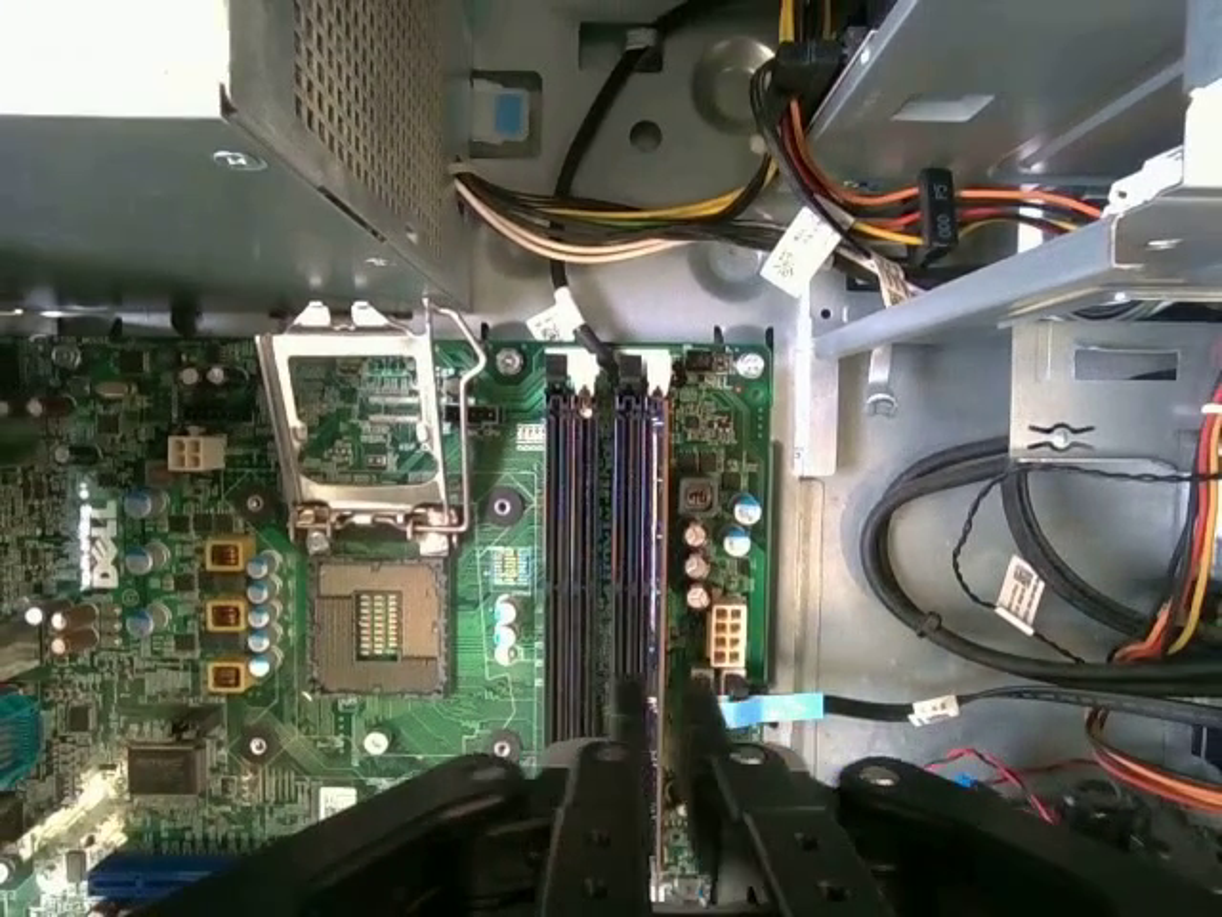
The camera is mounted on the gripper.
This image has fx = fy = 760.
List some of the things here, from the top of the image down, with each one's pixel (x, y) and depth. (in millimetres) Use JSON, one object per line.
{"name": "black cable", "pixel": [608, 96], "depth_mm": 231}
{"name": "multicolored wire bundle", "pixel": [564, 228], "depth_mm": 221}
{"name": "metal drive bracket", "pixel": [1169, 245], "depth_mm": 102}
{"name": "black cable", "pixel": [585, 335], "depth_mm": 220}
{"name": "metal drive bracket", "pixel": [816, 383], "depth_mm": 232}
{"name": "metal drive bracket", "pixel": [1081, 392], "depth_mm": 186}
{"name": "black cable", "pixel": [991, 447], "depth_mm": 230}
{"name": "black cable", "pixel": [944, 472], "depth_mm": 233}
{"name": "metal drive bracket", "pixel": [424, 512], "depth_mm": 223}
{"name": "black cable", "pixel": [1022, 522], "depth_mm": 214}
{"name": "black cable", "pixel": [1100, 608], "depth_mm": 211}
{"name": "green computer motherboard", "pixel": [197, 679], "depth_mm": 230}
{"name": "black cable", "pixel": [1188, 713], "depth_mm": 212}

